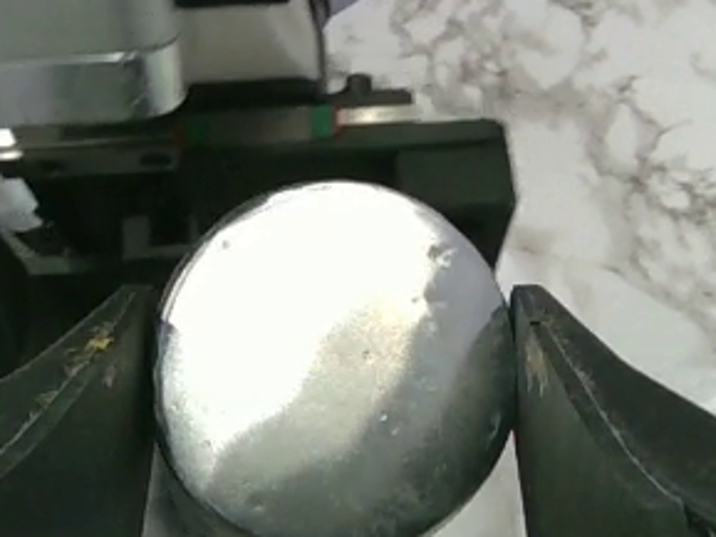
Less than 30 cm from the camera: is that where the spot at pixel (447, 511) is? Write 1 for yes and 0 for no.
1

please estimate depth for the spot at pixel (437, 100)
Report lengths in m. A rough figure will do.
0.65 m

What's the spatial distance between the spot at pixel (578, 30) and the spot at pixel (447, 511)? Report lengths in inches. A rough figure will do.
21 in

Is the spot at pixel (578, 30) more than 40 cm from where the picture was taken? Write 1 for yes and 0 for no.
1

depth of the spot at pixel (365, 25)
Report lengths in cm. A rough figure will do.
74 cm

